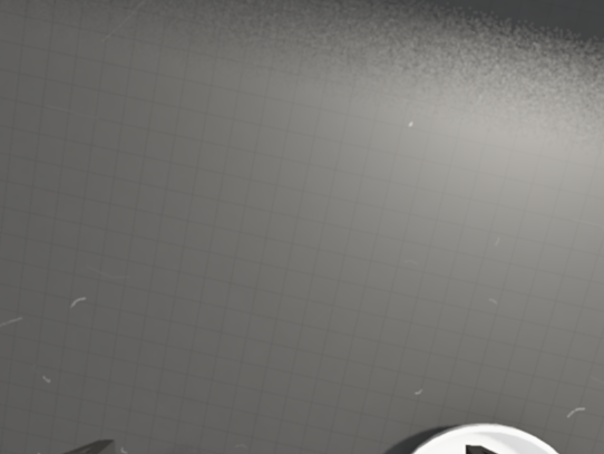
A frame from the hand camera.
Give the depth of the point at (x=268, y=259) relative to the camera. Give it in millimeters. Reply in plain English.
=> Relative to the camera, the point at (x=268, y=259) sits at a depth of 353 mm.
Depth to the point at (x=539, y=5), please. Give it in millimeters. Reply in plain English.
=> From where the picture was taken, the point at (x=539, y=5) is about 318 mm away.
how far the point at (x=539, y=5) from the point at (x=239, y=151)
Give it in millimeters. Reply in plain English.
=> Between the point at (x=539, y=5) and the point at (x=239, y=151), the distance is 207 mm.
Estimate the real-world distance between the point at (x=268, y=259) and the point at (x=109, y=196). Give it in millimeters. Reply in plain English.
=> distance from the point at (x=268, y=259) to the point at (x=109, y=196) is roughly 114 mm
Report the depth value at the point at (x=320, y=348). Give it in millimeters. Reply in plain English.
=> The point at (x=320, y=348) sits 358 mm from the camera.
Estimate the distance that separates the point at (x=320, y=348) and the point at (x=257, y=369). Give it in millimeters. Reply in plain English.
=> Measured point to point, the point at (x=320, y=348) and the point at (x=257, y=369) are 47 mm apart.
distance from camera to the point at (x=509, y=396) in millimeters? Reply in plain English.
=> Measured from the camera, the point at (x=509, y=396) is 352 mm away.
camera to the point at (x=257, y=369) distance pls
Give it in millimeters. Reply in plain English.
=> The point at (x=257, y=369) is at a depth of 364 mm.
